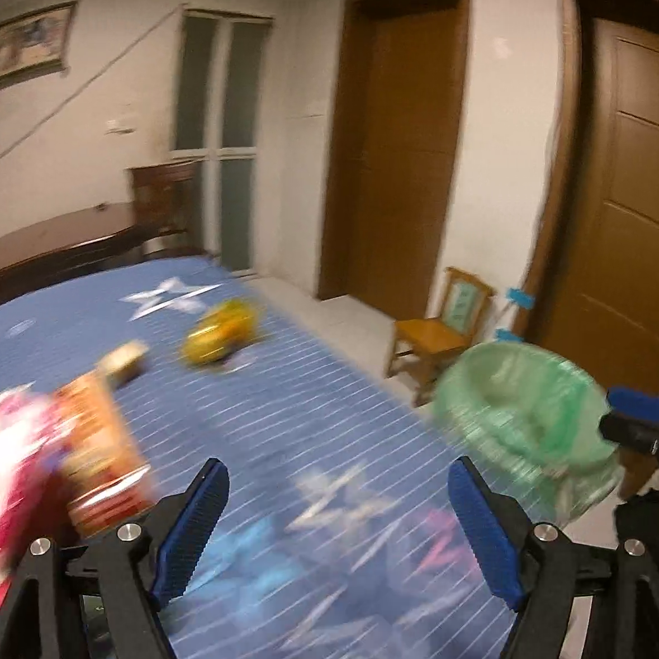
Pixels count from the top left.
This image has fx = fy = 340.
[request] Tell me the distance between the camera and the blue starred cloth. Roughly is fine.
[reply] Looks like 31 centimeters.
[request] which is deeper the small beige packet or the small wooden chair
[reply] The small wooden chair, by depth.
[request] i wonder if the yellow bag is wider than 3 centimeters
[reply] yes
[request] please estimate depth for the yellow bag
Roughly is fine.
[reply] I'd estimate 35 centimeters.
